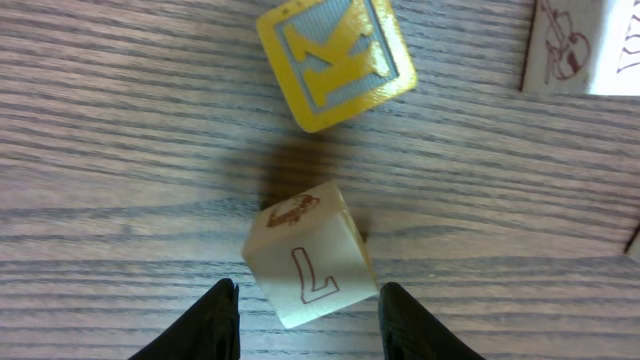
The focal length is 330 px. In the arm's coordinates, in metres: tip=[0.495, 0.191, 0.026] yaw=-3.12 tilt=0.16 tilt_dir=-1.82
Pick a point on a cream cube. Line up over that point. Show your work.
Cream cube: at (305, 256)
Spot straight below the gripper: (316, 297)
Error right in the picture: about -0.003 m
Error up in the picture: about 0.014 m
Picture right, in the arm's axes = (cos(yaw), sin(yaw)) = (cos(-3.12), sin(-3.12)) = (-1.000, -0.022)
Picture up, in the arm's axes = (-sin(yaw), cos(yaw)) = (0.022, -1.000)
Move = error right * picture right + error up * picture up = -0.003 * (-1.000, -0.022) + 0.014 * (0.022, -1.000) = (0.003, -0.014) m
Target = tip + move = (0.495, 0.191) + (0.003, -0.014) = (0.498, 0.177) m
Length of the move = sqrt(0.003^2 + (-0.014)^2) = 0.014 m
Lined up before the move (within 0.02 m)? 0.014 < 0.02, so yes
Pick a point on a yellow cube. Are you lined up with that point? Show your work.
Yellow cube: at (334, 45)
Spot straight below the gripper: (316, 297)
Error right in the picture: about 0.004 m
Error up in the picture: about 0.068 m
Picture right, in the arm's axes = (cos(yaw), sin(yaw)) = (cos(-3.12), sin(-3.12)) = (-1.000, -0.022)
Picture up, in the arm's axes = (-sin(yaw), cos(yaw)) = (0.022, -1.000)
Move = error right * picture right + error up * picture up = 0.004 * (-1.000, -0.022) + 0.068 * (0.022, -1.000) = (-0.003, -0.068) m
Target = tip + move = (0.495, 0.191) + (-0.003, -0.068) = (0.492, 0.123) m
Length of the move = sqrt((-0.003)^2 + (-0.068)^2) = 0.068 m
Lined up (within 0.02 m)? 0.068 >= 0.02, so no
